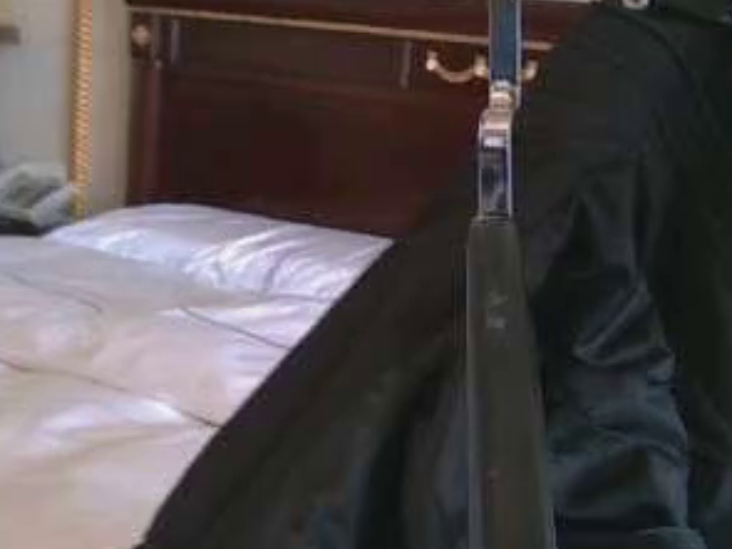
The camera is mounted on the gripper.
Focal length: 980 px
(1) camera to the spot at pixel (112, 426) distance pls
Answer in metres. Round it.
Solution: 1.03
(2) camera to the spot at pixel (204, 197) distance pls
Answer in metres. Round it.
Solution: 2.41
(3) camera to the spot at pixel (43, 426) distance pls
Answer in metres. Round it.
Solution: 1.01
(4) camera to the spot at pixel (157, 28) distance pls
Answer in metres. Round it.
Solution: 2.40
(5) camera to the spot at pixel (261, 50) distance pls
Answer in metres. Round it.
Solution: 2.27
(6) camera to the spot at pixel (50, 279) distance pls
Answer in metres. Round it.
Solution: 1.51
